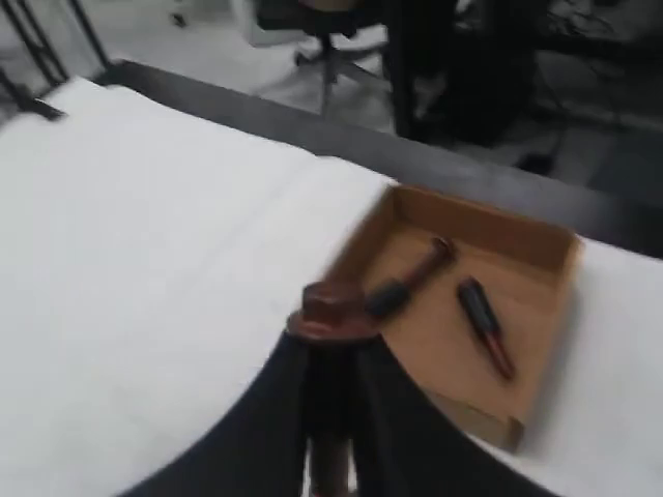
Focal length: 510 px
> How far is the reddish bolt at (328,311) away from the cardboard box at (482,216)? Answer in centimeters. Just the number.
32.2
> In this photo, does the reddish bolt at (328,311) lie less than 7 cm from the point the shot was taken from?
No.
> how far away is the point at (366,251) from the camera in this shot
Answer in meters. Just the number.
0.412
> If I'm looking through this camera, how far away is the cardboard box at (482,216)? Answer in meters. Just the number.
0.404
